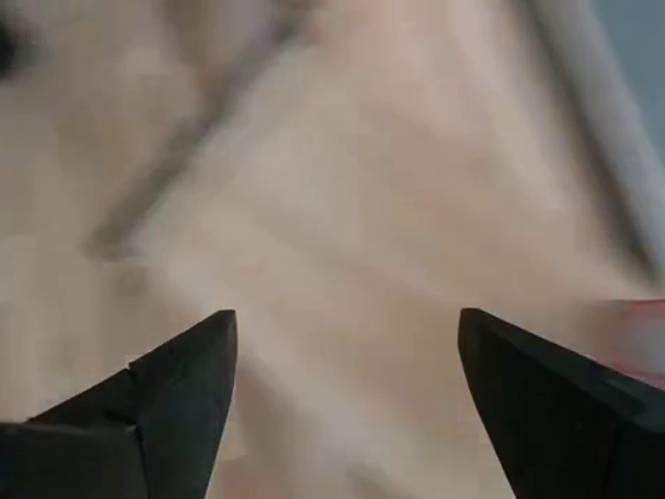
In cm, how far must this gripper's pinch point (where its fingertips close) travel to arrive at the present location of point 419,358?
33.7

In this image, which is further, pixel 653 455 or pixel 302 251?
pixel 302 251

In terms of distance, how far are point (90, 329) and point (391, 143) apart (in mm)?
370

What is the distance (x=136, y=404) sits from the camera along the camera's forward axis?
6.2cm

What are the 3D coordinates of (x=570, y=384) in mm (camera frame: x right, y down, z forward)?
(36, 21, 70)

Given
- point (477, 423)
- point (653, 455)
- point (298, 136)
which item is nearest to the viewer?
point (653, 455)

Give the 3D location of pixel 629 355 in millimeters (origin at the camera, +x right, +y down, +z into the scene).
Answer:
(261, 94, 407)

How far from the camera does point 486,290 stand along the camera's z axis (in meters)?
0.427

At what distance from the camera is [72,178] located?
0.493m

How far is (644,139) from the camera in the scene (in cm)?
42.6

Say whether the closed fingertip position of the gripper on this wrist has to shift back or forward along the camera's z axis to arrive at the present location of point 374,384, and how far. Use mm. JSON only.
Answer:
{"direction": "forward", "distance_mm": 319}

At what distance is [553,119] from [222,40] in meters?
0.356

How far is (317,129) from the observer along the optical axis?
1.535ft

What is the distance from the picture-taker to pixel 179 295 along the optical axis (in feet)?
1.515

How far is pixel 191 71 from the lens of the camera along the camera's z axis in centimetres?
49.4

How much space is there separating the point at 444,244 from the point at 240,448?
27.9 cm

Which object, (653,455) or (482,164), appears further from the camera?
(482,164)

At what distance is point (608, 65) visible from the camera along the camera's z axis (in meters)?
0.440

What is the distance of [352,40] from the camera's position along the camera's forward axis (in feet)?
1.562

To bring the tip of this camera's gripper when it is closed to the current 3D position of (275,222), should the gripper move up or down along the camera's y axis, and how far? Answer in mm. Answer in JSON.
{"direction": "up", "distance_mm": 46}

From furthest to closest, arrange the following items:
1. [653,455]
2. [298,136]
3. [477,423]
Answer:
1. [298,136]
2. [477,423]
3. [653,455]

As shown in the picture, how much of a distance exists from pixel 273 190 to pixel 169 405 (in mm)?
408

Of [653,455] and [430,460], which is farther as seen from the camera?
[430,460]

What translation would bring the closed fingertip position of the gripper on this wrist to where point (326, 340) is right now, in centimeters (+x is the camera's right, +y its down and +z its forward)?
(-1.2, 7.0, 33.0)

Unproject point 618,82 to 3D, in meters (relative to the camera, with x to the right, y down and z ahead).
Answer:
(0.271, -0.158, 0.437)

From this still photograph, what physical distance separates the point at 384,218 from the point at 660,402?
0.388 m

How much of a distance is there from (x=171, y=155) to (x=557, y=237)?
1.309 ft
